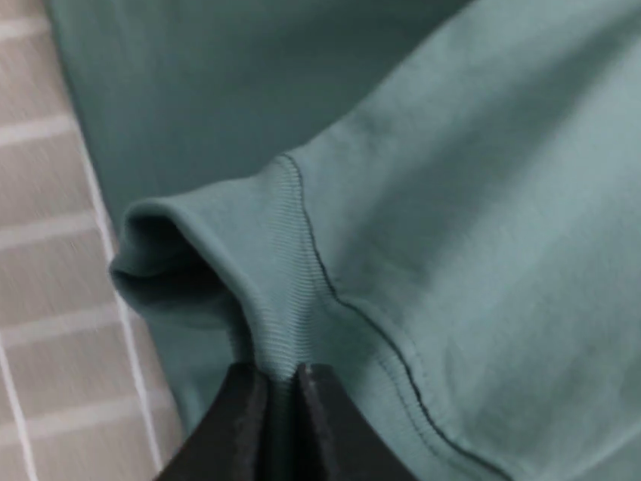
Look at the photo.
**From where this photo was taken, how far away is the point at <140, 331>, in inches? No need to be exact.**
10

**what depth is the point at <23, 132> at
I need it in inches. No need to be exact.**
9

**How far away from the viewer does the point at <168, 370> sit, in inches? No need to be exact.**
10

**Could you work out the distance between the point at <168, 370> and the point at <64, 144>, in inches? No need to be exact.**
4

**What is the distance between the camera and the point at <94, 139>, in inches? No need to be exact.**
10

